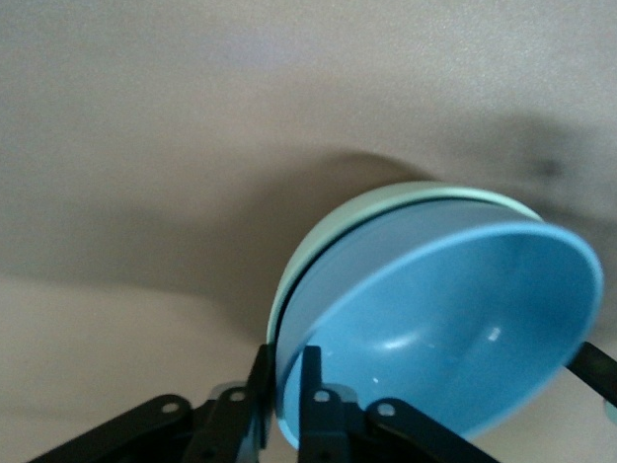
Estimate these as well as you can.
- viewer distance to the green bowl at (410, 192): 6.3 inches
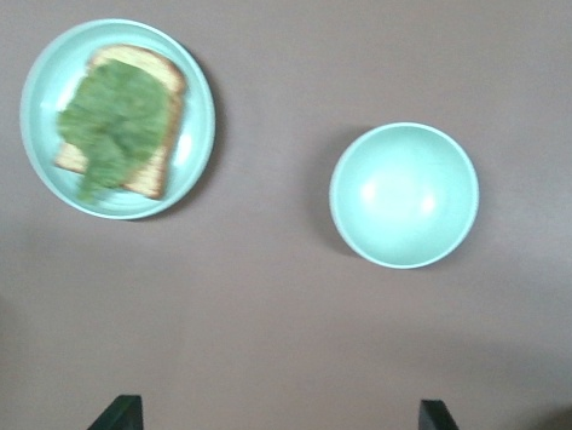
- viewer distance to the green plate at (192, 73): 19.3 inches
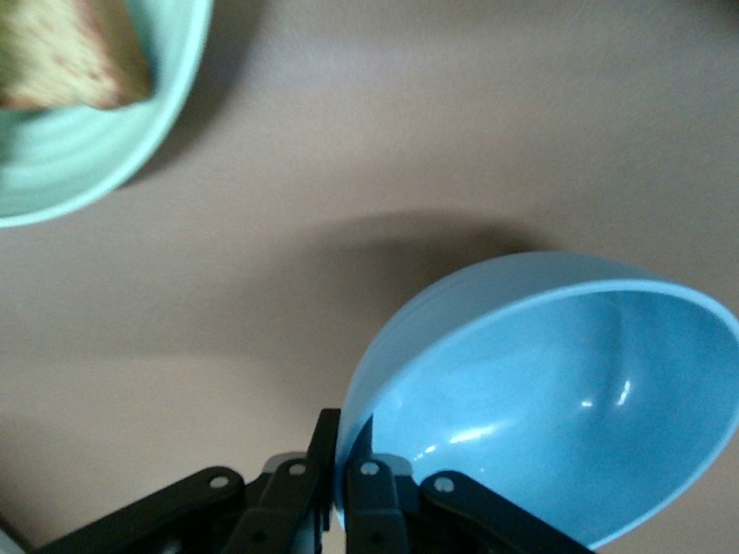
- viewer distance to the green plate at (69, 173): 5.9 inches
